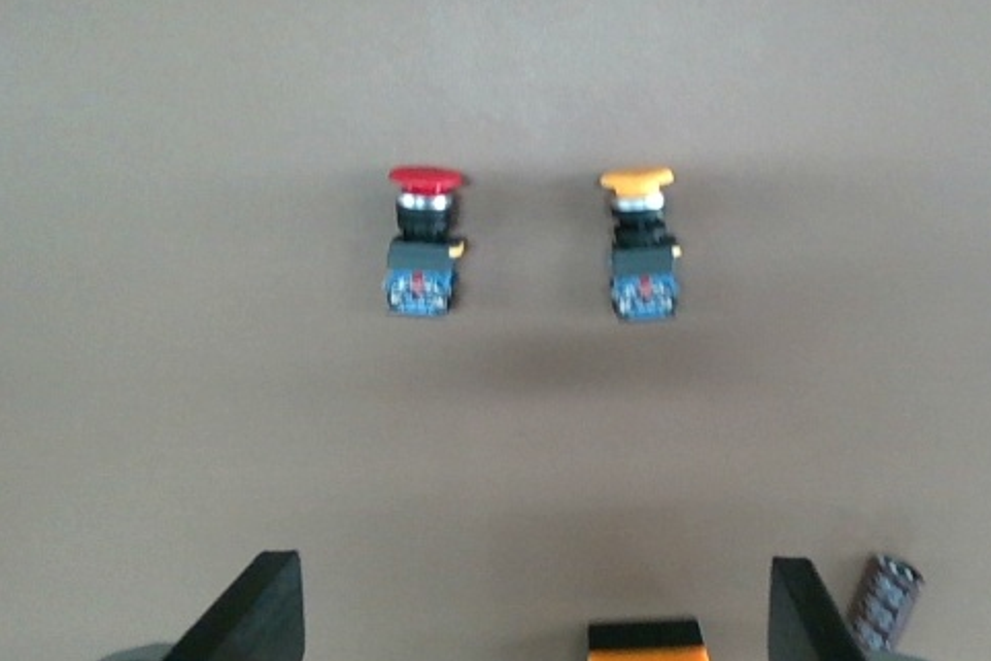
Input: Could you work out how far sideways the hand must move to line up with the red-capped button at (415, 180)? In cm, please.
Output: Left 8.1 centimetres.
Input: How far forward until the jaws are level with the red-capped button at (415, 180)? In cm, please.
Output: About 26.1 centimetres.
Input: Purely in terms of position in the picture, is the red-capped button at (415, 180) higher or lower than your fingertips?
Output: Higher.
